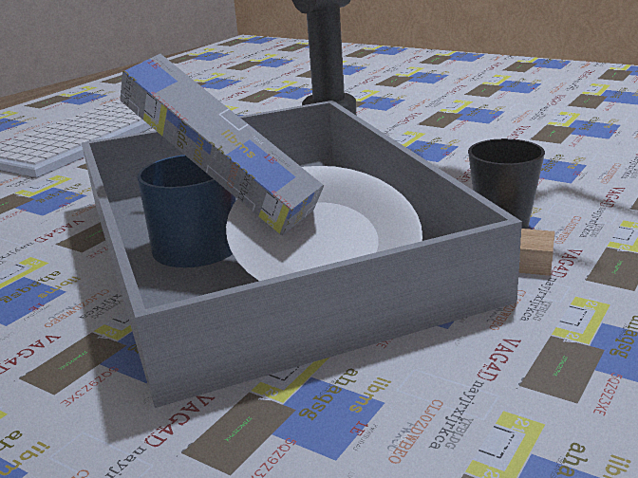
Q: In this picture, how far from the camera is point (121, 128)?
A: Point (121, 128) sits about 1066 mm away.
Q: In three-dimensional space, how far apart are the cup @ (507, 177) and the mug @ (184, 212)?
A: About 299 mm.
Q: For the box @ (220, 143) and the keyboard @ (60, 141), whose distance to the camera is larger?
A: I think the keyboard.
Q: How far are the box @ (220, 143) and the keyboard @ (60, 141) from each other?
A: 470 mm or so.
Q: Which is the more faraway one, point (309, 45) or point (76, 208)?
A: Point (309, 45) is deeper.
